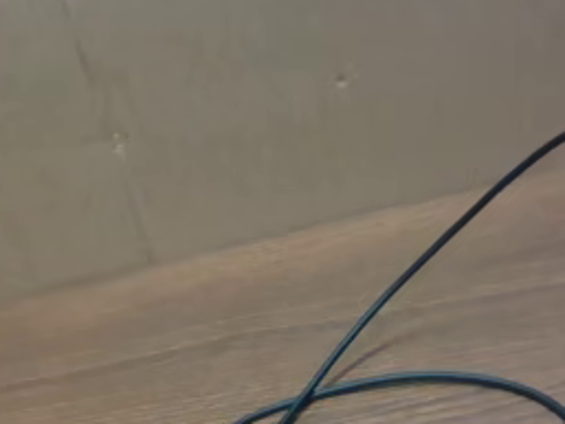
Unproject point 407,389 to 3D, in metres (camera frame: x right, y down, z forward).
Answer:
(0.067, 0.099, 0.406)

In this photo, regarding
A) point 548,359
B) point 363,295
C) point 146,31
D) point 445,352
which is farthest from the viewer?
point 146,31

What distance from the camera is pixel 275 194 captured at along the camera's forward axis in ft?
2.063

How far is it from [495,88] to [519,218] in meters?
0.107

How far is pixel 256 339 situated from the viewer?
489mm

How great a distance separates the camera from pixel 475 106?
0.602 metres

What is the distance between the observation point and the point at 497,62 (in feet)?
1.936

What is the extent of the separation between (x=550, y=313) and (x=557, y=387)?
6.9 cm

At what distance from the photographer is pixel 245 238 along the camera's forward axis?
64.3cm

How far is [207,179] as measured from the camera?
0.625 m

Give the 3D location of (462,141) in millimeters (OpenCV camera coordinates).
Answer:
(138, -54, 611)

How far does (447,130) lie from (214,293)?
0.225m

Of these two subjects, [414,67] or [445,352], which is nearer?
[445,352]

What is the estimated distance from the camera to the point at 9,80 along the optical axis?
59.5 cm

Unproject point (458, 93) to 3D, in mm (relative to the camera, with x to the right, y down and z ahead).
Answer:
(131, -90, 598)

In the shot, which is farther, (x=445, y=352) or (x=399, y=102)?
(x=399, y=102)

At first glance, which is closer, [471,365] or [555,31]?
[471,365]

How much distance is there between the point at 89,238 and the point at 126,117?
0.121m

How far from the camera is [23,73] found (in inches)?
23.34

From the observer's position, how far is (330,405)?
0.408 m

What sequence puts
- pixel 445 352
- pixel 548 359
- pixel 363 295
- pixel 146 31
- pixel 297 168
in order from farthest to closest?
1. pixel 297 168
2. pixel 146 31
3. pixel 363 295
4. pixel 445 352
5. pixel 548 359

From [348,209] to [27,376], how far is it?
301 millimetres

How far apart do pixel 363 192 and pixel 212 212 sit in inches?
5.09
